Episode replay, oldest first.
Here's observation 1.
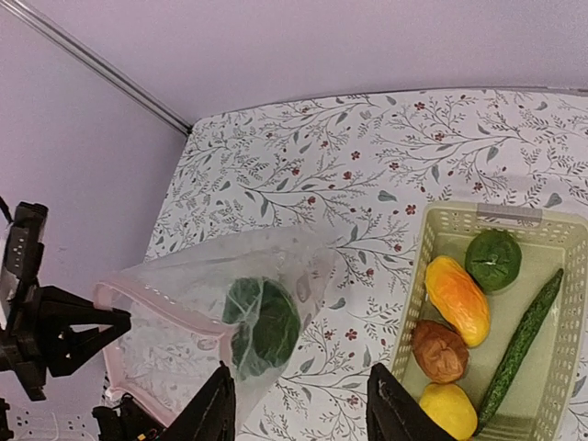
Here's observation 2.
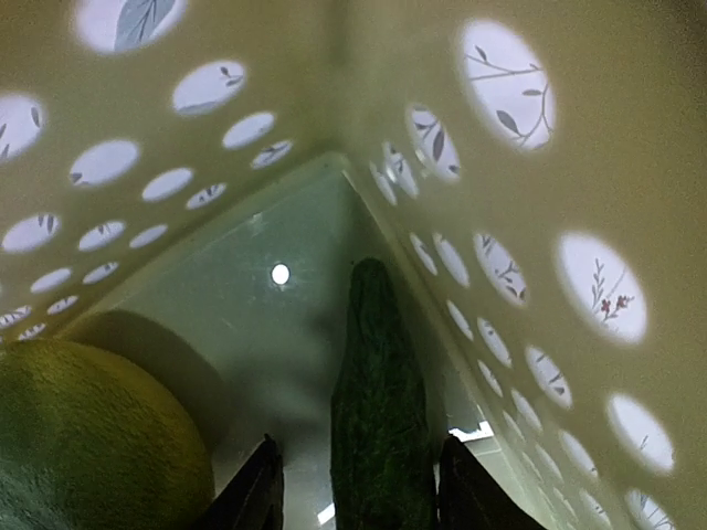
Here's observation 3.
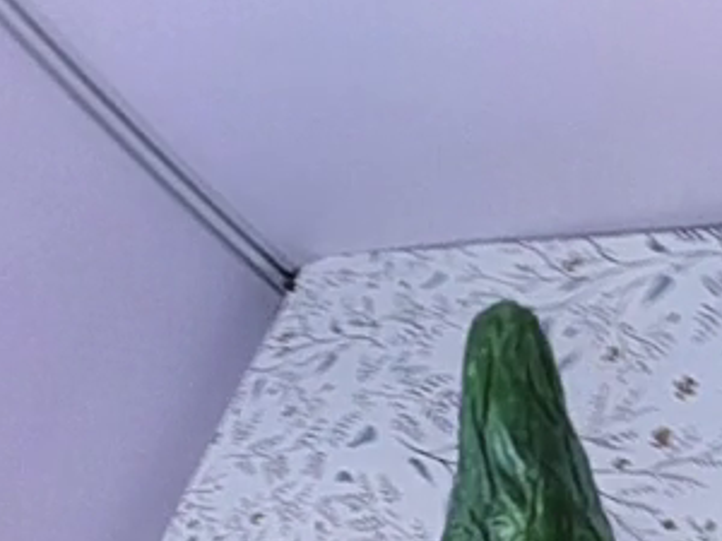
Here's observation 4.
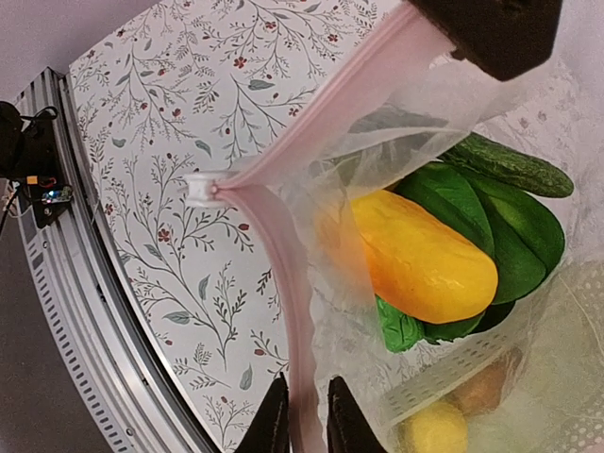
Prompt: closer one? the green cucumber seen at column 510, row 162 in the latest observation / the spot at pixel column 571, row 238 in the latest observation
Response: The green cucumber seen at column 510, row 162 in the latest observation

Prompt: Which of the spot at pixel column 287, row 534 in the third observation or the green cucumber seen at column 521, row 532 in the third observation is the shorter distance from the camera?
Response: The green cucumber seen at column 521, row 532 in the third observation

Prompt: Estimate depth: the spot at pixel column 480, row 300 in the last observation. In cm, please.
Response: 13.1 cm

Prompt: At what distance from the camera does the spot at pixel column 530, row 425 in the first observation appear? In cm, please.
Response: 24.8 cm

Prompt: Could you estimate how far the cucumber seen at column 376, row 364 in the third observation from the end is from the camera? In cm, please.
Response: 8.5 cm

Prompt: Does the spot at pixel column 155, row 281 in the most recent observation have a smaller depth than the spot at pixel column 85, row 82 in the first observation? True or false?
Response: True

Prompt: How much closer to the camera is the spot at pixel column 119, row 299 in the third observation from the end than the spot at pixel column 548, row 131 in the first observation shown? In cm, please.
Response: 27.1 cm

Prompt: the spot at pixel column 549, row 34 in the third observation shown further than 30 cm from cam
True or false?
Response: True

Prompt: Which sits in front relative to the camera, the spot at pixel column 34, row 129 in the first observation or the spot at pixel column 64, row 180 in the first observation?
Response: The spot at pixel column 34, row 129 in the first observation

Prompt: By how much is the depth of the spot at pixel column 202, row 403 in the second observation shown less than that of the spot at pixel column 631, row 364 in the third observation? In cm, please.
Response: 47.5 cm

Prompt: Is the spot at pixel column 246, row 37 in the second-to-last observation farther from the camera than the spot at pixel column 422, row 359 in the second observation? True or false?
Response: True

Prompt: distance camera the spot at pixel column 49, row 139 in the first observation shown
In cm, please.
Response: 54.0 cm

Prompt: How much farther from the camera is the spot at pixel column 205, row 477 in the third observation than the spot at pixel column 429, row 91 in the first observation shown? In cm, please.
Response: 33.2 cm

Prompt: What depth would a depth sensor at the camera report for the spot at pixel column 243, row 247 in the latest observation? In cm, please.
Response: 33.3 cm

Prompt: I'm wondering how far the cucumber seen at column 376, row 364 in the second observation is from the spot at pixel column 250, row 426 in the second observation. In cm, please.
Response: 3.9 cm

